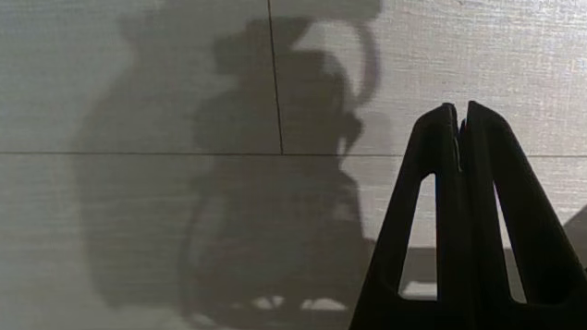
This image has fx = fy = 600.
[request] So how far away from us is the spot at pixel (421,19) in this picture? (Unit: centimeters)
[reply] From the viewpoint of this photo, the spot at pixel (421,19) is 40.5 centimeters away.
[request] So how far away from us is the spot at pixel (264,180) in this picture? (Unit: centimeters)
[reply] From the viewpoint of this photo, the spot at pixel (264,180) is 48.4 centimeters away.
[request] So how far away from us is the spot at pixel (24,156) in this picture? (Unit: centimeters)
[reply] From the viewpoint of this photo, the spot at pixel (24,156) is 51.9 centimeters away.
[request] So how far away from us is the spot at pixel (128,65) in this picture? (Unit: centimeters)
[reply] From the viewpoint of this photo, the spot at pixel (128,65) is 46.5 centimeters away.
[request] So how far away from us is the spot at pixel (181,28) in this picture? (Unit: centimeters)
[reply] From the viewpoint of this photo, the spot at pixel (181,28) is 44.4 centimeters away.
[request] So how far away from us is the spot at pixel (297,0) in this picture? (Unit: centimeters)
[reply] From the viewpoint of this photo, the spot at pixel (297,0) is 41.8 centimeters away.
